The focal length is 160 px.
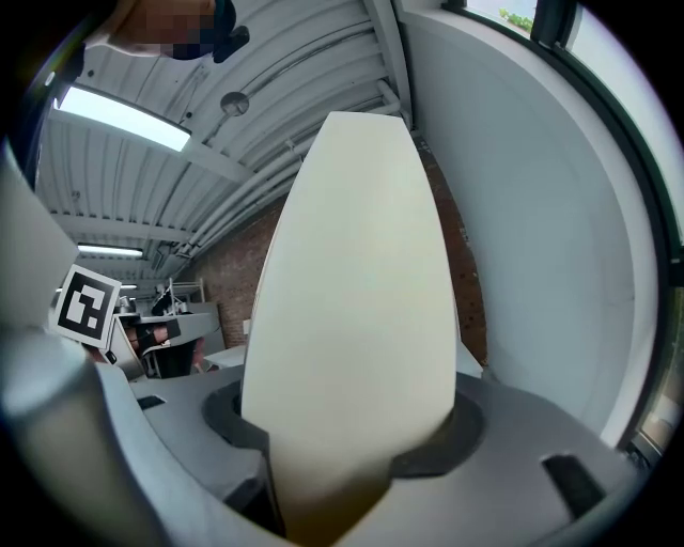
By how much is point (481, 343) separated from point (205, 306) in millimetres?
3709

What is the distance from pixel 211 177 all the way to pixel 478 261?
305.4 cm

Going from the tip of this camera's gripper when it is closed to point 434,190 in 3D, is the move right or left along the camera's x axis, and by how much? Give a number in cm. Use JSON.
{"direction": "right", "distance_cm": 83.0}

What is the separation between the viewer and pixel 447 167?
108.9 cm

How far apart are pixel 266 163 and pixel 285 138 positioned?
44.7 centimetres

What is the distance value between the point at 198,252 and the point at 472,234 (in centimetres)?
427.2

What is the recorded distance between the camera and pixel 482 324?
1.070 meters

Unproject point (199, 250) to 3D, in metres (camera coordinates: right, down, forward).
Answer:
(-2.727, -0.459, 2.455)

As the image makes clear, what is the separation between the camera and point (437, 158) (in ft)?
3.901

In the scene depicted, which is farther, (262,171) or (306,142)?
(262,171)

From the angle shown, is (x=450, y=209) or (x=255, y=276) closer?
(x=450, y=209)

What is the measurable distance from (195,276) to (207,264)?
74.3 cm

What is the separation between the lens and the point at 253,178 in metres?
1.453

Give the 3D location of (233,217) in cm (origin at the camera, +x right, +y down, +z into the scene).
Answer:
(-155.5, -81.5, 196.9)

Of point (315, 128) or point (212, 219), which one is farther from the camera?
point (212, 219)

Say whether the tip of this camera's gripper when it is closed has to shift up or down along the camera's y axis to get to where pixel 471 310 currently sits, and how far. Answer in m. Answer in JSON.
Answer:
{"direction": "down", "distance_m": 0.242}

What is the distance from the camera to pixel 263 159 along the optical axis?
1631 mm

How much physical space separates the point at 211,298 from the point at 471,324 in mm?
3764

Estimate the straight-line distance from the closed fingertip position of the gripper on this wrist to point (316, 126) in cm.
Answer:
209.8

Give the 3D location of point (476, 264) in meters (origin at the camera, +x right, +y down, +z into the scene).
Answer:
(1.101, -0.085, 1.116)

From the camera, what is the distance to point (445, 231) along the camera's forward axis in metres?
1.215

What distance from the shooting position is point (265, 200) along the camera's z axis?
1838mm

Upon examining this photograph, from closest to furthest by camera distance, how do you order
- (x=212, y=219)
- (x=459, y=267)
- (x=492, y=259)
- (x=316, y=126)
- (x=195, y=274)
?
(x=492, y=259) → (x=459, y=267) → (x=316, y=126) → (x=212, y=219) → (x=195, y=274)

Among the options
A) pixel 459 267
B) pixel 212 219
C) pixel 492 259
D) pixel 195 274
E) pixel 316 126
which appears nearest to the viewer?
pixel 492 259

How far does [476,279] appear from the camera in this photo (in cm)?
111.2

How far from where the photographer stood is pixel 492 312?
0.958 meters

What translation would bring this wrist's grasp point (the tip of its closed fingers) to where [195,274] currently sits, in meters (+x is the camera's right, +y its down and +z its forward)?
(-3.238, -0.067, 2.707)
